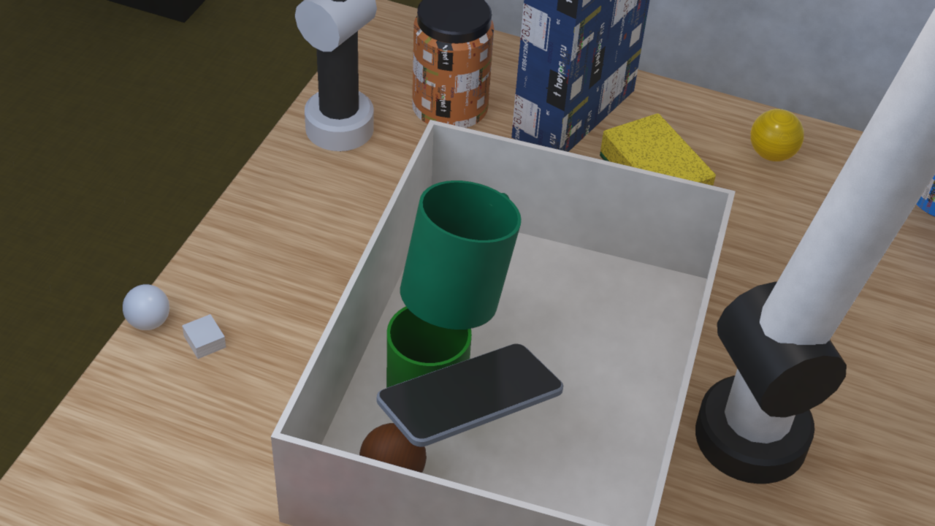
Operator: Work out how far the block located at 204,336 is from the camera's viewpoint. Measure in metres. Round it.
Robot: The z-distance from the camera to the block located at 204,336 is 1.2 metres.
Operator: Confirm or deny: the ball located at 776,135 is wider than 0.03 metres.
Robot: Yes
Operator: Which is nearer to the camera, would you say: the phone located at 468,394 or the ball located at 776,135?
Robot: For the phone located at 468,394 versus the ball located at 776,135, closer to the camera is the phone.
